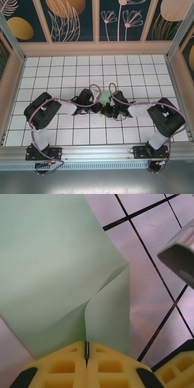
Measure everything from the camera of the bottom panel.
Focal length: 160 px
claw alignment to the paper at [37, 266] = Left: 0.029 m, up: 0.044 m
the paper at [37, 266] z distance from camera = 0.094 m
